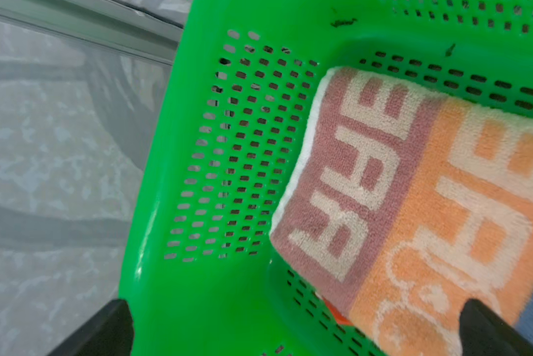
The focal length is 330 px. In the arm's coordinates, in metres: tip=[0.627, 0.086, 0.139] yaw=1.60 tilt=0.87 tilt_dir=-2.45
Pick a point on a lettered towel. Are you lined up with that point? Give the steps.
Lettered towel: at (439, 195)
Where the gripper would land if lowered straight down: (403, 264)
Error right in the picture: about 0.020 m
Error up in the picture: about 0.032 m
Picture right, in the arm's axes = (cos(yaw), sin(yaw)) = (cos(1.60), sin(1.60)) = (-0.029, 1.000)
Picture up, in the arm's axes = (-sin(yaw), cos(yaw)) = (-1.000, -0.029)
Move = error right * picture right + error up * picture up = 0.020 * (-0.029, 1.000) + 0.032 * (-1.000, -0.029) = (-0.033, 0.019) m
New position = tip + move = (0.627, 0.086) + (-0.033, 0.019) = (0.594, 0.105) m
Length of the move = sqrt((-0.033)^2 + 0.019^2) = 0.038 m
Lined up (within 0.02 m)? 0.038 >= 0.02, so no
